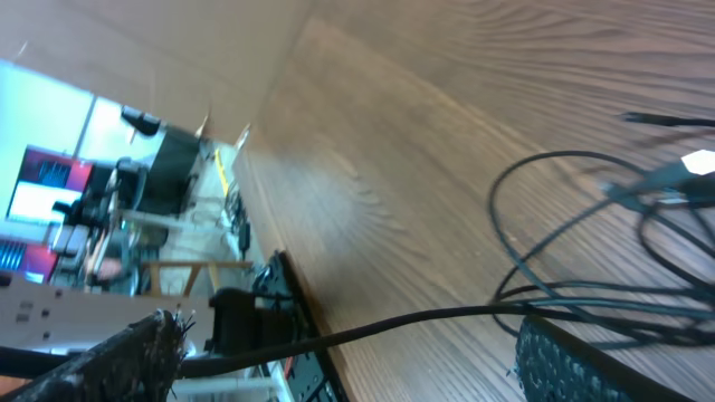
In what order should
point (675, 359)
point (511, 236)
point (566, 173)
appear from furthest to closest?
point (511, 236), point (566, 173), point (675, 359)

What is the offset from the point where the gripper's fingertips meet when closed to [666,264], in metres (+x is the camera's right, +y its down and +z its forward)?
(0.225, 0.012, 0.163)

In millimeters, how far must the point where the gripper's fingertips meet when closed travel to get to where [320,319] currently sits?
462

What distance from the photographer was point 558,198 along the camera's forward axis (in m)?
0.325

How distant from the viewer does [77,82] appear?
2.386ft

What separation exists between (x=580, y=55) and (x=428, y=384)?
36.0 centimetres

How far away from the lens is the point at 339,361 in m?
0.480

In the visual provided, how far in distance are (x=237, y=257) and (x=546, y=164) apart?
280.5 centimetres

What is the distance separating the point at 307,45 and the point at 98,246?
2398 millimetres

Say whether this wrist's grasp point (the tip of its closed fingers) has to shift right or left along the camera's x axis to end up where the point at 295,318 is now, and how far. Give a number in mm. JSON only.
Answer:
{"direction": "left", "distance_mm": 85}

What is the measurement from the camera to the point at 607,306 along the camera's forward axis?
0.277m

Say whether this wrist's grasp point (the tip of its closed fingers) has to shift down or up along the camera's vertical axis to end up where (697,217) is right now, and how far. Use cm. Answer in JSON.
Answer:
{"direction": "up", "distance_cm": 2.2}

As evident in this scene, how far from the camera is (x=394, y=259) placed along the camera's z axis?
45.2 cm

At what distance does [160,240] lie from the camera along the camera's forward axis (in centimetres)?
410.7

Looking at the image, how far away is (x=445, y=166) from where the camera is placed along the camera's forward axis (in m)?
0.430

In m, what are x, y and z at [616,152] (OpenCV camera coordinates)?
(0.219, -0.039, 0.300)

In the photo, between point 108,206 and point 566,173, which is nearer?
point 566,173

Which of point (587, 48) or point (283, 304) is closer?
point (587, 48)

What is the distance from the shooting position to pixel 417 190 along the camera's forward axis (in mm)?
453

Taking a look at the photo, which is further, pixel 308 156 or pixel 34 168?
pixel 34 168

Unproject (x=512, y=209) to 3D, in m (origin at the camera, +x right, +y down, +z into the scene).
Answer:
(0.155, 0.010, 0.355)

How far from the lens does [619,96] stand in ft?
1.013

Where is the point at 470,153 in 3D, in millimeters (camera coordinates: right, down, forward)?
(131, -52, 407)

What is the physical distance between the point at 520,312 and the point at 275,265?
0.413 meters

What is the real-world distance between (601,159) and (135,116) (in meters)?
1.497

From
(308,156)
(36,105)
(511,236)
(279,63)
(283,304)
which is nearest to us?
(511,236)

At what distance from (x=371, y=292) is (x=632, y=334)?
0.904ft
